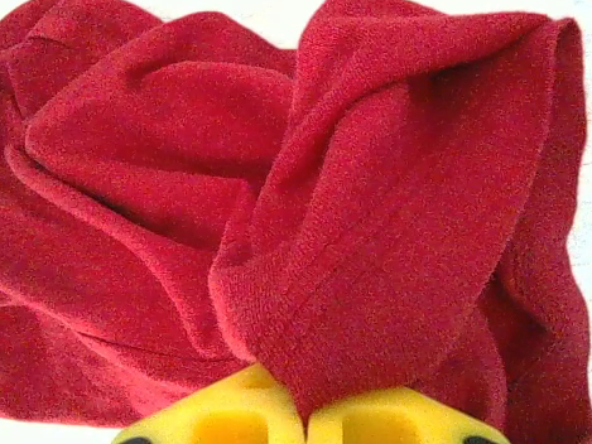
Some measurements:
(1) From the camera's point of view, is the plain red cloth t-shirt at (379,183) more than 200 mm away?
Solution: no
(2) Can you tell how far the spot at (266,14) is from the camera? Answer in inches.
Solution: 11.9 in
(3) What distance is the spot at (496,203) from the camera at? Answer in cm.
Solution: 9.4 cm
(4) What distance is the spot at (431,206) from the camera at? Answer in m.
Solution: 0.092 m
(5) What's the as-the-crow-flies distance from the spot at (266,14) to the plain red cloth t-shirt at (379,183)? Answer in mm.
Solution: 245 mm
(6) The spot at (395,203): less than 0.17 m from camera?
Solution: yes
